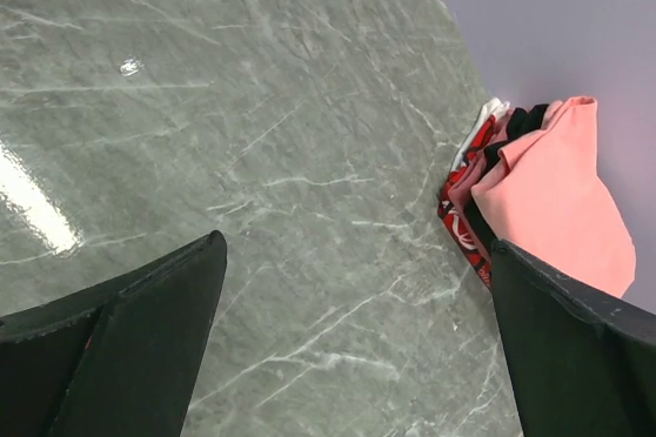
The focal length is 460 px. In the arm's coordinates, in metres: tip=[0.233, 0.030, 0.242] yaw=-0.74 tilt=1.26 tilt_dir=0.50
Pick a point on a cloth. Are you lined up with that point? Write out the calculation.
Cloth: pixel (547, 202)
Going straight down, the gripper lands at: (121, 273)
Offset right in the picture: about 0.398 m
Offset up in the picture: about 0.097 m
Picture right, in the arm's axes = (cos(yaw), sin(yaw)) = (cos(-0.74), sin(-0.74)) = (0.738, -0.674)
Picture up, in the arm's axes = (-sin(yaw), cos(yaw)) = (0.674, 0.738)
Move = offset right * picture right + offset up * picture up = 0.398 * (0.738, -0.674) + 0.097 * (0.674, 0.738) = (0.359, -0.197) m
Target = tip + move = (0.233, 0.030) + (0.359, -0.197) = (0.592, -0.167) m
Distance to move = sqrt(0.359^2 + (-0.197)^2) = 0.409 m
Lined up (within 0.02 m)? 0.409 >= 0.02, so no
